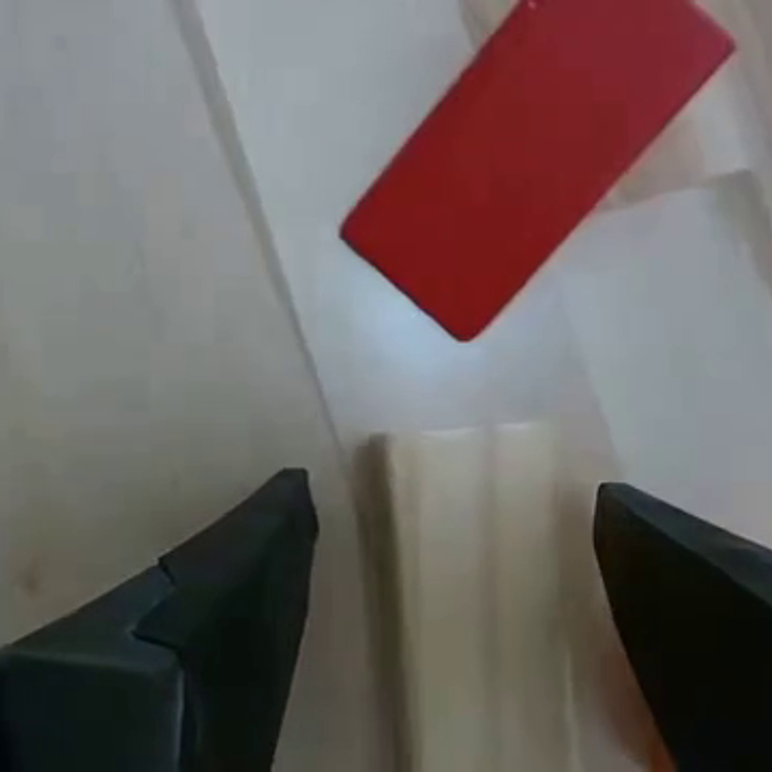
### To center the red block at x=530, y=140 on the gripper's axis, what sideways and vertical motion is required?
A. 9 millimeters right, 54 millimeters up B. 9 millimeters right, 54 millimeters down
A

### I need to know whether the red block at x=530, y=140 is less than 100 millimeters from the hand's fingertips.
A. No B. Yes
B

